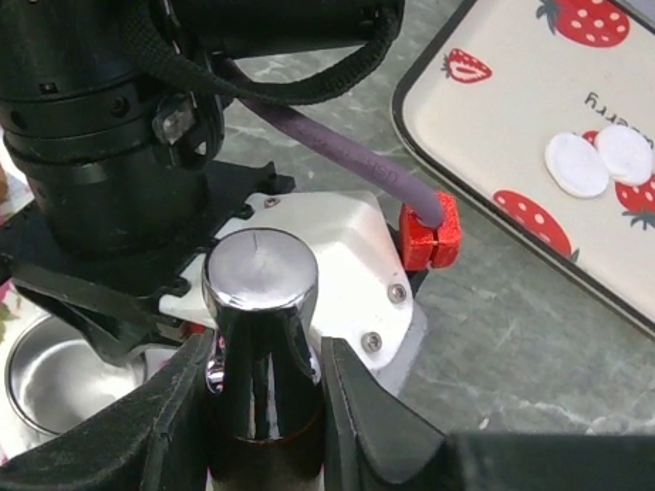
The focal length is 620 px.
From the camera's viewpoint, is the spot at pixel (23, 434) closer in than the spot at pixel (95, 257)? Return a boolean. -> False
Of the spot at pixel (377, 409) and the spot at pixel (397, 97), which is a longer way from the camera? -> The spot at pixel (397, 97).
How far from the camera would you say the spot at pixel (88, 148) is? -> 17.3 centimetres.
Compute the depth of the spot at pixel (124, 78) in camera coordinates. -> 16.6 centimetres.
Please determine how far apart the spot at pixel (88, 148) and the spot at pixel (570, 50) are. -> 45.9 centimetres.
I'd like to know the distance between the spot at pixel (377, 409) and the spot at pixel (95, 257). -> 13.4 centimetres.
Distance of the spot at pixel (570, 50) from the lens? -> 52.2 centimetres.
